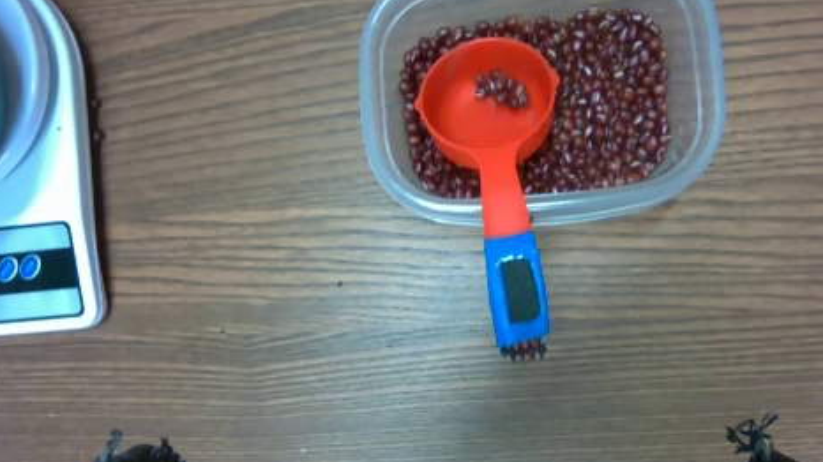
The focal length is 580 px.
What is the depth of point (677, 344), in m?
0.32
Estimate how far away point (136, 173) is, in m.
0.34
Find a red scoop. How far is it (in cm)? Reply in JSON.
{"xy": [456, 119], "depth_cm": 29.2}
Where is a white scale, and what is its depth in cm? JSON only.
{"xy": [0, 251], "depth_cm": 32.8}
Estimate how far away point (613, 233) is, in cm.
31.9
